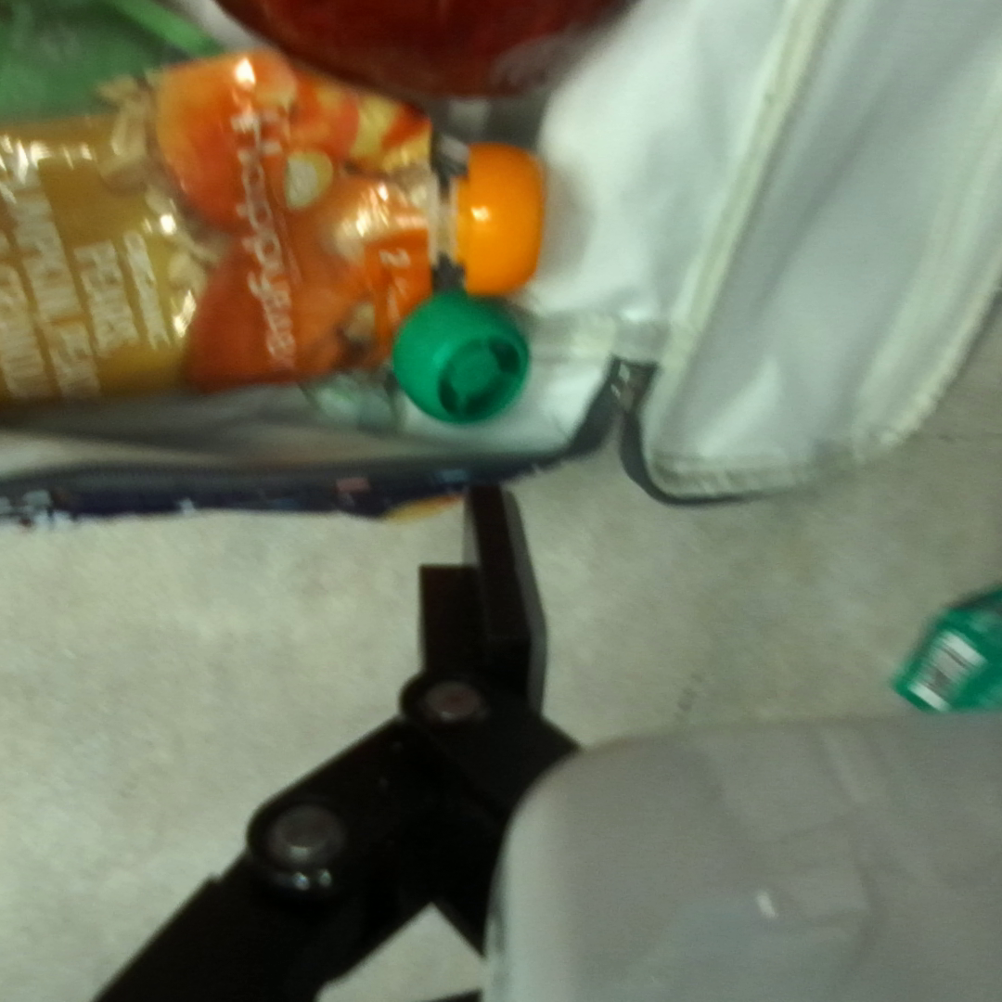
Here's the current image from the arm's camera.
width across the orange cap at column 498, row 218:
0.019 meters.
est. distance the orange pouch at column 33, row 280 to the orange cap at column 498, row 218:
0.099 meters.
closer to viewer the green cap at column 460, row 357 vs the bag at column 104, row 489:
The bag.
